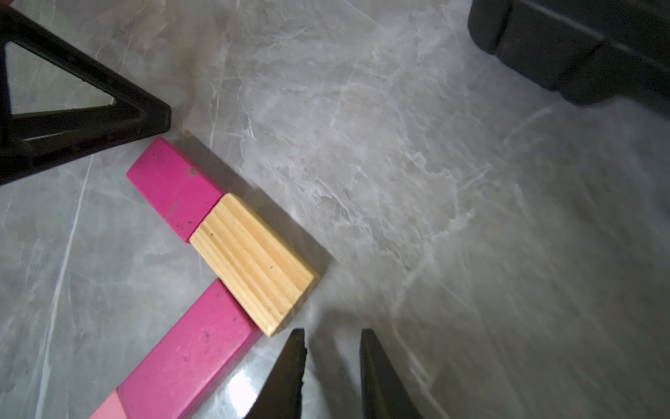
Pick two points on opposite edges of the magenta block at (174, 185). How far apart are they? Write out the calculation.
Actual span: about 2.9 cm
Edge pixels: (155, 208), (194, 164)
Span in the image = sqrt((194 - 155)^2 + (208 - 164)^2) = 59 px
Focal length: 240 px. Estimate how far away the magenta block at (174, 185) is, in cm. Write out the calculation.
Distance = focal length * actual span / span in the image = 240 * 2.9 / 59 = 11.8 cm
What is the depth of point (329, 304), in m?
0.106
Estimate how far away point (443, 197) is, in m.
0.109
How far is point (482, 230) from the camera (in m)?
0.102
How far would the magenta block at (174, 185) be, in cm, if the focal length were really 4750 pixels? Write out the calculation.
Distance = focal length * actual span / span in the image = 4750 * 2.9 / 59 = 233.5 cm
